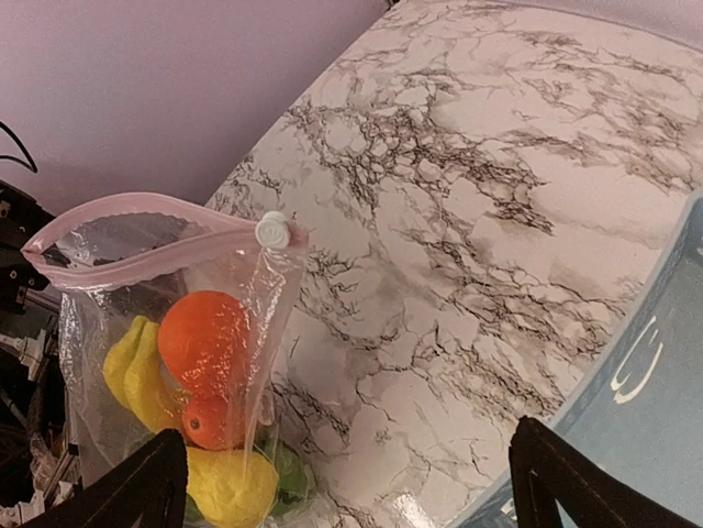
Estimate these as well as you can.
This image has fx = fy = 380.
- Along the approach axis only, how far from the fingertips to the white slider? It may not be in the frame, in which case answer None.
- 95 mm
